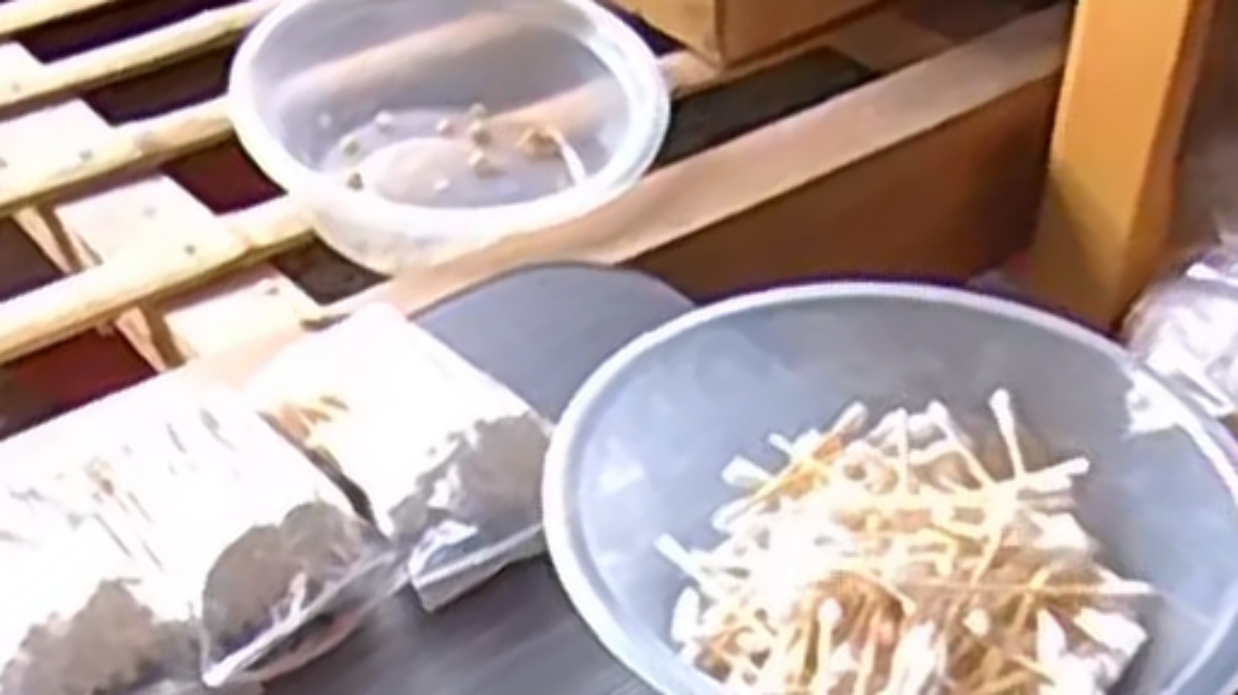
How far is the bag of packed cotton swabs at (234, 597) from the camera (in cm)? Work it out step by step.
Endpoints: (152, 418), (325, 652)
Physical size ≈ 8.2 cm
Size in the image = √((325 − 152)² + (652 − 418)²) = 291 px
Focal length ≈ 1810 px
Depth = focal length × physical size / size in the image = 1810 × 8.2 / 291 = 51.0 cm
